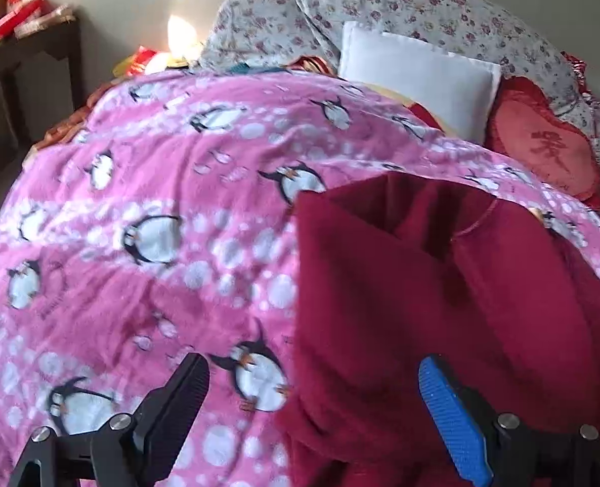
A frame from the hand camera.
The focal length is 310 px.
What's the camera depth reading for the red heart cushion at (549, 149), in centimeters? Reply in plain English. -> From where the picture was taken, the red heart cushion at (549, 149) is about 57.2 cm away.
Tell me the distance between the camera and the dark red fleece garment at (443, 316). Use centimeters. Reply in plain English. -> In this image, the depth of the dark red fleece garment at (443, 316) is roughly 17.6 cm.
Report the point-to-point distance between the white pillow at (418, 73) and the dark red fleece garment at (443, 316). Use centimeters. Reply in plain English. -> In the real scene, the white pillow at (418, 73) and the dark red fleece garment at (443, 316) are separated by 62.8 cm, point to point.
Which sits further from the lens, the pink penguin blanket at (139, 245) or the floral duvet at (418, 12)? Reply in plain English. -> In terms of distance to the camera, between the floral duvet at (418, 12) and the pink penguin blanket at (139, 245) the larger belongs to the floral duvet.
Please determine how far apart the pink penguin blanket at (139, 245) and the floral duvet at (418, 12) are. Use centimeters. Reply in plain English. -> As the crow flies, the pink penguin blanket at (139, 245) to the floral duvet at (418, 12) is 84.8 cm.
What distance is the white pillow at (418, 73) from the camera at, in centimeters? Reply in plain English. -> The white pillow at (418, 73) lies at roughly 59.4 cm from the camera.
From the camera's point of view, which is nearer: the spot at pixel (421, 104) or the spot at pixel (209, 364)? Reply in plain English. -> Of the spot at pixel (421, 104) and the spot at pixel (209, 364), the shallower in depth is the spot at pixel (209, 364).
